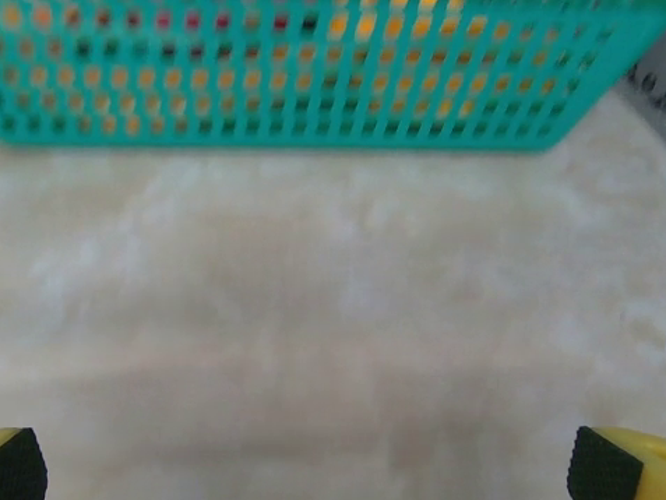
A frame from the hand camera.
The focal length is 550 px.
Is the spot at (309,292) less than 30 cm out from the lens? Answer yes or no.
Yes.
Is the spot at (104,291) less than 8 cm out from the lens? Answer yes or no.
No.
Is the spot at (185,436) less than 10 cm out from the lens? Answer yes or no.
No.
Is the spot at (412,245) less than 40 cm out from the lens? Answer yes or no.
Yes.
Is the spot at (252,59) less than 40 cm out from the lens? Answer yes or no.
Yes.
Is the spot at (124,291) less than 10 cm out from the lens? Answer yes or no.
No.
